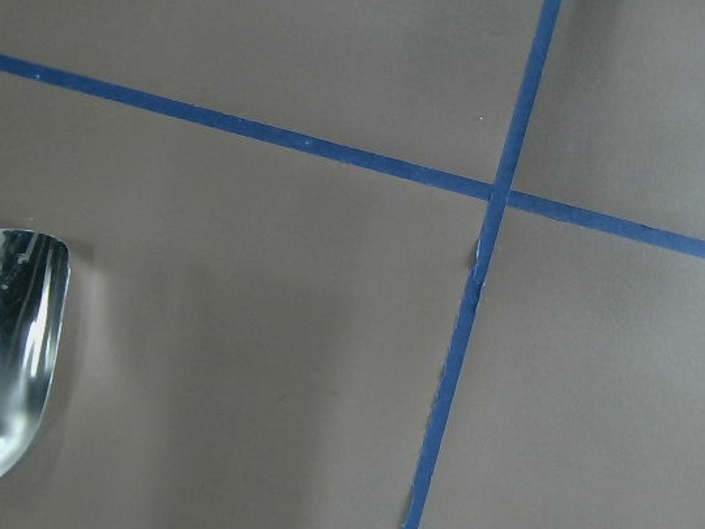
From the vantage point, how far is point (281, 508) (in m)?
0.357

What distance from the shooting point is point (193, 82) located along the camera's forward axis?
0.365m

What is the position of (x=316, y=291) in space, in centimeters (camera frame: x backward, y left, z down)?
(-35.9, 2.1, 1.6)

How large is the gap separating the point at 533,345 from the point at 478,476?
3.26 inches

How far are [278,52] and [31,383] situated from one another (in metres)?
0.241

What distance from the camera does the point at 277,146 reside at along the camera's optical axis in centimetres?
36.2

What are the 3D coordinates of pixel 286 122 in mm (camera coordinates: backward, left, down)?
(-362, 39, -85)

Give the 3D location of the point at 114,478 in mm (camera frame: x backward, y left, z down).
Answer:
(-362, 141, 127)

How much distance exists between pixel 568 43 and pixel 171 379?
31.0cm

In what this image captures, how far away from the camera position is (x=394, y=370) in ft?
1.169

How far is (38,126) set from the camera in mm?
368

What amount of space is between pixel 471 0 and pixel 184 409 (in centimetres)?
29.8

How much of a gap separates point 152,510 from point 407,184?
0.803 feet

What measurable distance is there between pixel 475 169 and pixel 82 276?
0.799ft

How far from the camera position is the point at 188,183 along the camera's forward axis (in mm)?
363

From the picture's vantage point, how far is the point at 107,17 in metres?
0.367

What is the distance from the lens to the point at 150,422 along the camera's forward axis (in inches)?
14.23

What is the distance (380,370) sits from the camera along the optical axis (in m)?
0.357
